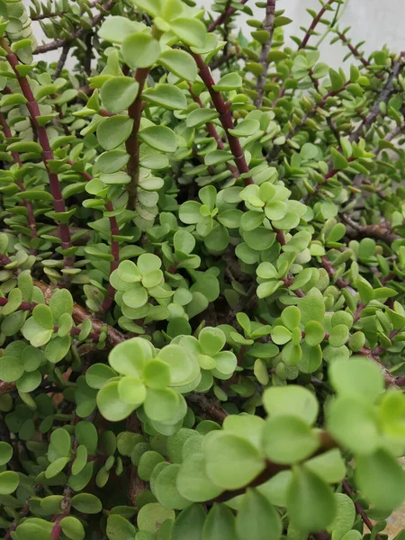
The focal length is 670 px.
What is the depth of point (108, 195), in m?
0.312
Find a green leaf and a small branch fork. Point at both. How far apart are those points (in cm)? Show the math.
Green leaf: pixel (310, 501), depth ≈ 18.5 cm
Small branch fork: pixel (224, 119), depth ≈ 32.6 cm
Offset in the image plane ≈ 14.0 cm
Depth offset = 32.6 - 18.5 = 14.1 cm
Total distance = √(offset in the image plane² + depth offset²) = √(14.0² + 14.1²) = 19.9 cm
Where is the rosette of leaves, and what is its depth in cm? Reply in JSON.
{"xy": [146, 382], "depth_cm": 22.2}
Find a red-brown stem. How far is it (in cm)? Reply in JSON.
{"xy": [134, 138], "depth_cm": 28.0}
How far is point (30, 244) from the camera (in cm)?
37.1
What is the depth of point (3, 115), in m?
0.386
